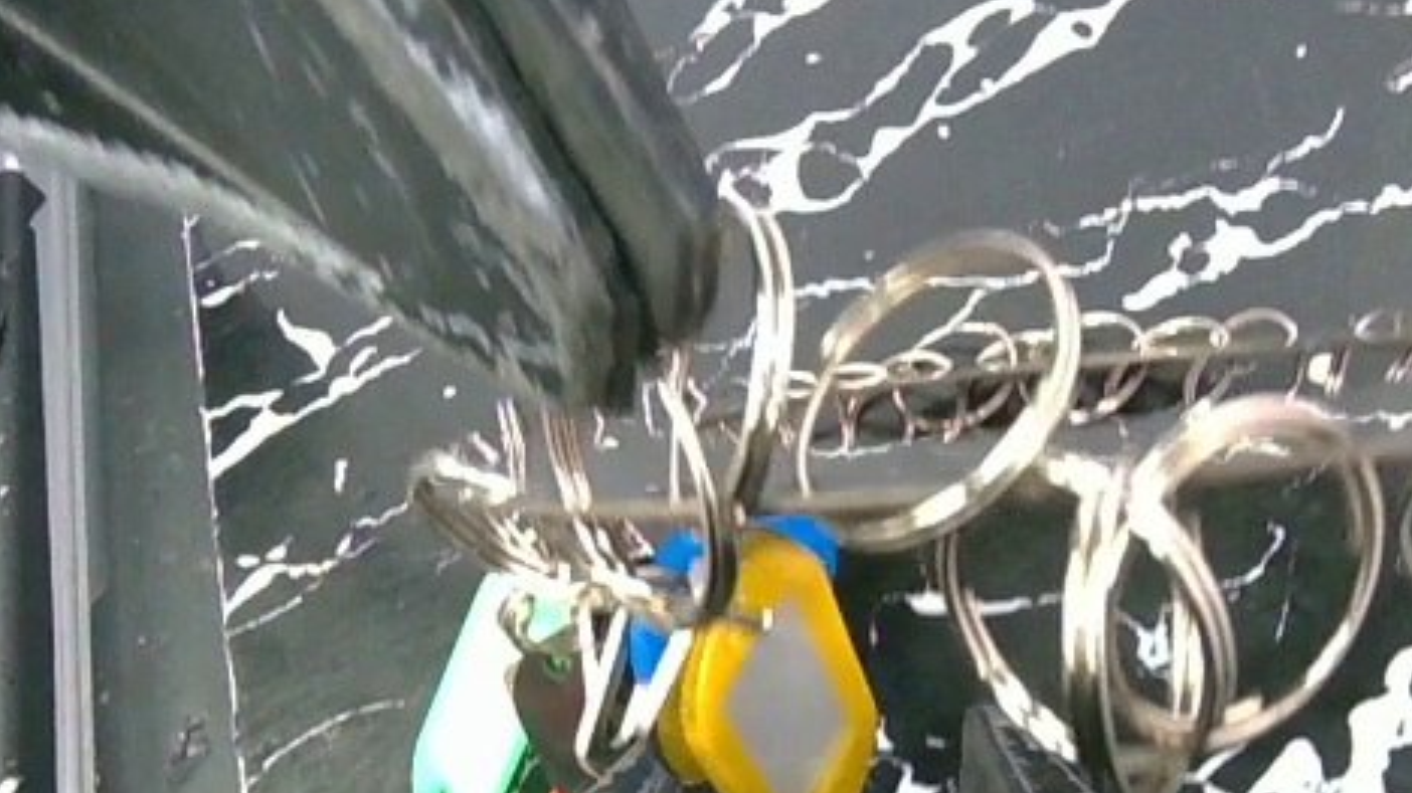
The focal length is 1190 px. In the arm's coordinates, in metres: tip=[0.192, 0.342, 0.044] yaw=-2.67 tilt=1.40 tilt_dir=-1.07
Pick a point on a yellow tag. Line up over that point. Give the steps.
Yellow tag: at (810, 767)
Where the gripper would land: (836, 730)
Error right in the picture: about -0.003 m
Error up in the picture: about -0.006 m
Picture right, in the arm's axes = (cos(yaw), sin(yaw)) = (cos(-2.67), sin(-2.67)) = (-0.891, -0.454)
Picture up, in the arm's axes = (-sin(yaw), cos(yaw)) = (0.454, -0.891)
Move = error right * picture right + error up * picture up = -0.003 * (-0.891, -0.454) + (-0.006) * (0.454, -0.891) = (0.000, 0.007) m
Goal = tip + move = (0.192, 0.342) + (0.000, 0.007) = (0.192, 0.349) m
Distance to move = sqrt(0.000^2 + 0.007^2) = 0.007 m
Lined up to begin with (within 0.02 m)? 0.007 < 0.02, so yes
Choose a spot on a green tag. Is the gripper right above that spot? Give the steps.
Green tag: at (472, 773)
Where the gripper would land: (836, 730)
Error right in the picture: about -0.063 m
Error up in the picture: about 0.008 m, ignoring height (the point only appears below the landing spot because of the viewpoint)
Picture right, in the arm's axes = (cos(yaw), sin(yaw)) = (cos(-2.67), sin(-2.67)) = (-0.891, -0.454)
Picture up, in the arm's axes = (-sin(yaw), cos(yaw)) = (0.454, -0.891)
Move = error right * picture right + error up * picture up = -0.063 * (-0.891, -0.454) + 0.008 * (0.454, -0.891) = (0.060, 0.021) m
Goal = tip + move = (0.192, 0.342) + (0.060, 0.021) = (0.252, 0.363) m
Distance to move = sqrt(0.060^2 + 0.021^2) = 0.064 m
Lined up (within 0.02 m)? 0.064 >= 0.02, so no
